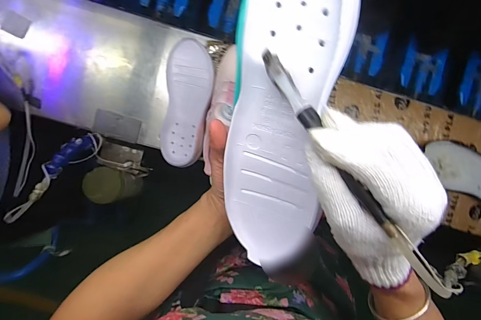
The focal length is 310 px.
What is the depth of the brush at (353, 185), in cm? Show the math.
Edges: (264, 62), (452, 295)
Actual size across the view ≈ 22.0 cm
Size in pixels = √((452 − 264)² + (295 − 62)²) = 299 px
Distance from the camera = focal length × actual size ÷ size in pixels = 310 × 22.0 ÷ 299 = 22.8 cm
